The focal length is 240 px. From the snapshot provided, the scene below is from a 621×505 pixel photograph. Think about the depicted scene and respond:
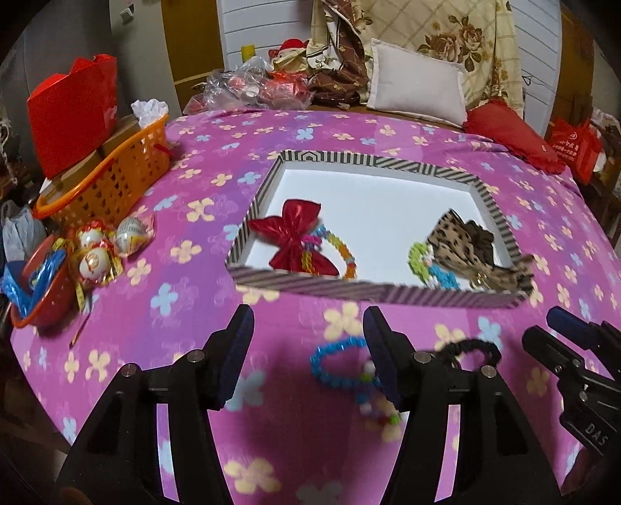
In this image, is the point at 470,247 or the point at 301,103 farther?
the point at 301,103

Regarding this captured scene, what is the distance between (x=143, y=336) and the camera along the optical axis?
20.0cm

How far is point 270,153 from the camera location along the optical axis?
43.2 centimetres

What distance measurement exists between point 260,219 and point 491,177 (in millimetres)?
477

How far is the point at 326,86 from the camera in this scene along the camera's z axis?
0.699 meters

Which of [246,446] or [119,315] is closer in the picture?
[246,446]

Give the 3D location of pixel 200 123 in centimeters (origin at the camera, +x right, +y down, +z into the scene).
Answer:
(-30.9, -37.6, 56.6)

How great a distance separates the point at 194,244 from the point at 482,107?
1060 mm

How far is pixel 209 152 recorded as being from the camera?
455mm

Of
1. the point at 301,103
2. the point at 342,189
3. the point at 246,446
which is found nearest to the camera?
the point at 246,446

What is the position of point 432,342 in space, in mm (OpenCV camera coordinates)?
(116, 82, 190)

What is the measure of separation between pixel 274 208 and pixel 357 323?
183 millimetres

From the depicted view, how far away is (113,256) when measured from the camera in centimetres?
25.2

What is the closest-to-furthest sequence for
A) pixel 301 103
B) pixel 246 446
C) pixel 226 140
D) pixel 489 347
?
pixel 246 446
pixel 489 347
pixel 226 140
pixel 301 103

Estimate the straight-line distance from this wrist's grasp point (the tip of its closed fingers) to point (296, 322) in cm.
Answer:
8.7

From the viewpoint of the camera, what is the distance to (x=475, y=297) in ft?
0.611

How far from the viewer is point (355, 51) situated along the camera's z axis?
26.26 inches

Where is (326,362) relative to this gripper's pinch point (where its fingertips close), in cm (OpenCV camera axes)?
(1.6, 5.6, 5.6)

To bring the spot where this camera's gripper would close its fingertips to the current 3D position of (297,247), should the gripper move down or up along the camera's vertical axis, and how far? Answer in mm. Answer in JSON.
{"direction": "up", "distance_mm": 41}

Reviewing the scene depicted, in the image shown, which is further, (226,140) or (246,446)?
(226,140)

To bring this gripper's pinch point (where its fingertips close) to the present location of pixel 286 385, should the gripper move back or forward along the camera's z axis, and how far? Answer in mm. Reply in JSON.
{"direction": "forward", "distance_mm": 44}

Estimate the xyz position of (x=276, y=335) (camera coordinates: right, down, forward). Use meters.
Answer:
(-0.027, 0.073, 0.205)

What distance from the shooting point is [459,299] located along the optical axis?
19.4cm

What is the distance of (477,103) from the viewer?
0.682 meters

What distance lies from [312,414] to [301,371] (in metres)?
0.038

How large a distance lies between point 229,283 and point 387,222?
7.97 inches

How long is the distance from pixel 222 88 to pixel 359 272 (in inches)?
30.25
